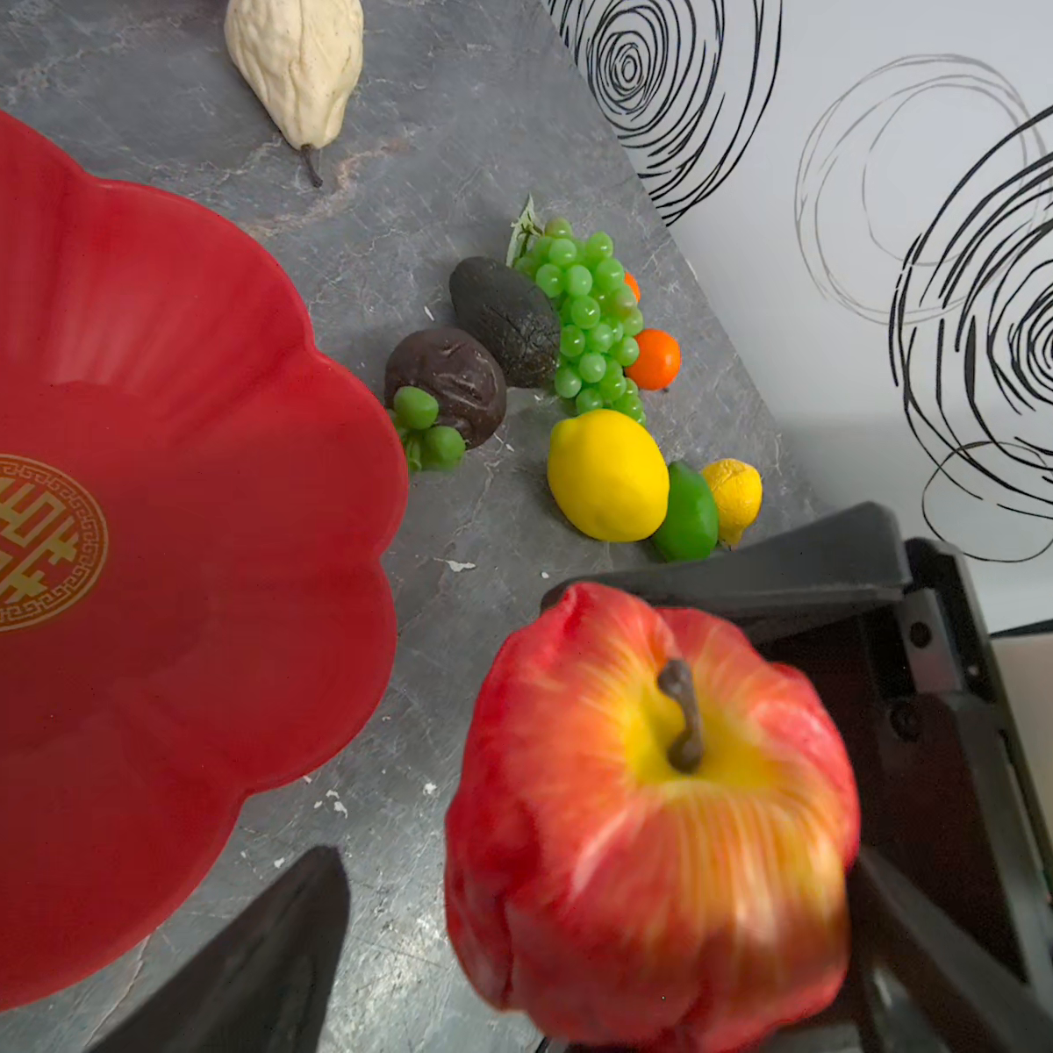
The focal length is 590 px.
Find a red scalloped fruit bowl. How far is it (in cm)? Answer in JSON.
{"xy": [80, 480], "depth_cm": 22.0}
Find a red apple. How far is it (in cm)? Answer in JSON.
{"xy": [647, 915], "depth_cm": 7.2}
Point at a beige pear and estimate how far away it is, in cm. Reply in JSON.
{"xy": [296, 41], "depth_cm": 30.3}
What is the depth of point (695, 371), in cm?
54.0
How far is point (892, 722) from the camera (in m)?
0.13
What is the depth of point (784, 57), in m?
0.54
